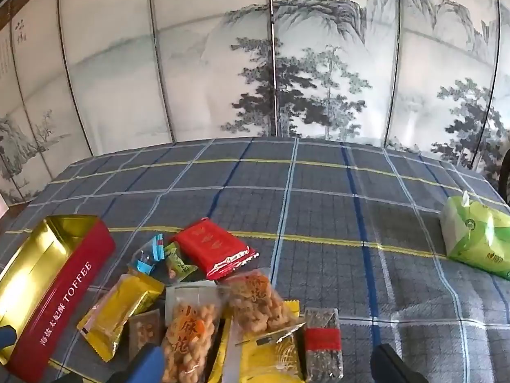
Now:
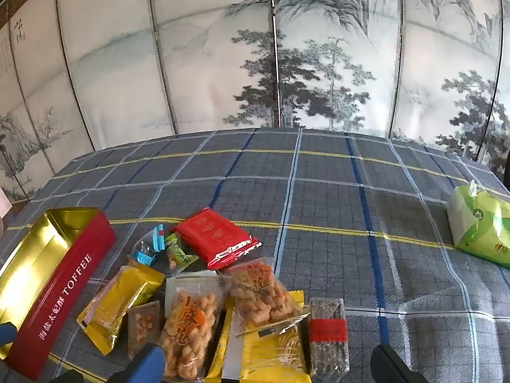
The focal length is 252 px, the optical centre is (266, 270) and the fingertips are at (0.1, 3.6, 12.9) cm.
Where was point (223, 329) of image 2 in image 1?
[222, 338]
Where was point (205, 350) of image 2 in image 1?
[205, 358]
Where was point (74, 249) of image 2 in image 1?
[74, 256]
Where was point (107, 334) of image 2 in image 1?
[108, 341]
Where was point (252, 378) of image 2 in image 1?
out of view
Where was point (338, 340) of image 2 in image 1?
[333, 348]
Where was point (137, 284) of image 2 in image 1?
[138, 293]
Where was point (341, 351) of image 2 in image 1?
[335, 359]
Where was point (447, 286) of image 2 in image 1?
[439, 294]
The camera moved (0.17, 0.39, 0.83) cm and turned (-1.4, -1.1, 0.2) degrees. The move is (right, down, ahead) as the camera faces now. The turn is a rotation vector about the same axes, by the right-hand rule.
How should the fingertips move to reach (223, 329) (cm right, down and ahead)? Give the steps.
Match in image 1: (222, 338)
Lens distortion: small
Without the rotation = (222, 338) rotated by (1.4, 1.1, -0.2) degrees = (227, 331)
Shift in x = 227 - 223 = 4 px, too small to triangulate
Depth by eye: about 19.0 cm
Right of the camera: about -3.4 cm
Down from the camera: about 4.5 cm
Offset = (right, down, depth) - fingertips = (-3.4, 4.5, 19.0) - (0.1, 3.6, 12.9) = (-3.5, 0.9, 6.1) cm
Between the fingers? no
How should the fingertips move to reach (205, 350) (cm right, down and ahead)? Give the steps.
Match in image 1: (205, 358)
Lens distortion: small
Without the rotation = (205, 358) rotated by (1.4, 1.1, -0.2) degrees = (211, 351)
Shift in x = 211 - 205 = 6 px, too small to triangulate
Depth by eye: about 17.0 cm
Right of the camera: about -4.4 cm
Down from the camera: about 5.7 cm
Offset = (right, down, depth) - fingertips = (-4.4, 5.7, 17.0) - (0.1, 3.6, 12.9) = (-4.5, 2.1, 4.1) cm
Between the fingers? no
